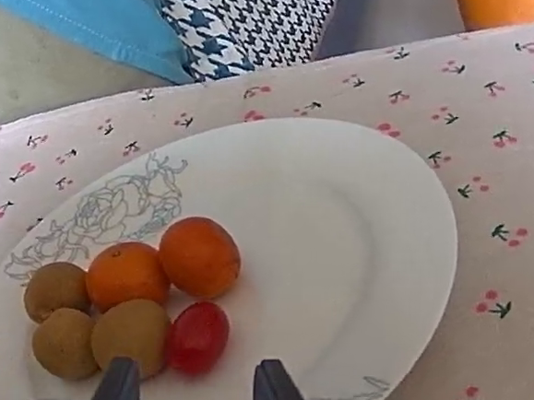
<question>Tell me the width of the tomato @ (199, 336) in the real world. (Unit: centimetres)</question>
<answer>2.0</answer>
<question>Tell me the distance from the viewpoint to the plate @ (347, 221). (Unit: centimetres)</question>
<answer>26.4</answer>
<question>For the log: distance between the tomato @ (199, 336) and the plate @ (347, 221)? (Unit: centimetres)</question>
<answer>7.8</answer>
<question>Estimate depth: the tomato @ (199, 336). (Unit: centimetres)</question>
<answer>22.9</answer>
